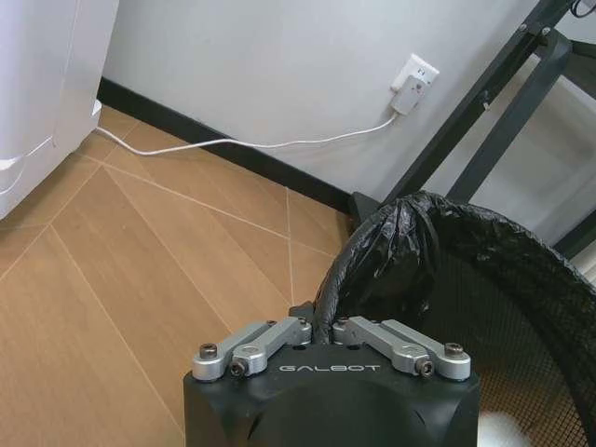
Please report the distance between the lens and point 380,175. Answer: around 1015 mm
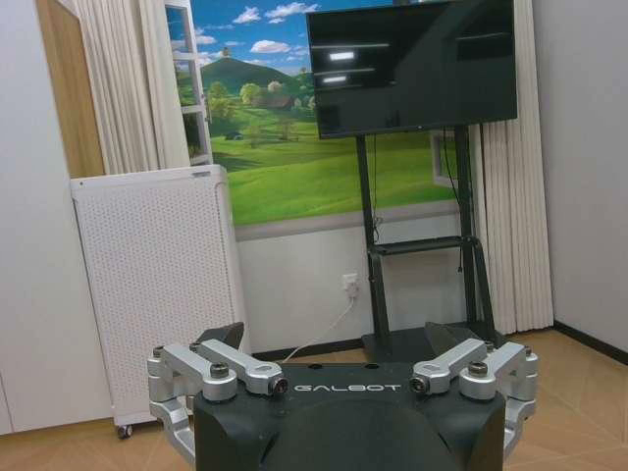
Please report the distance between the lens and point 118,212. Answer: around 1487 mm
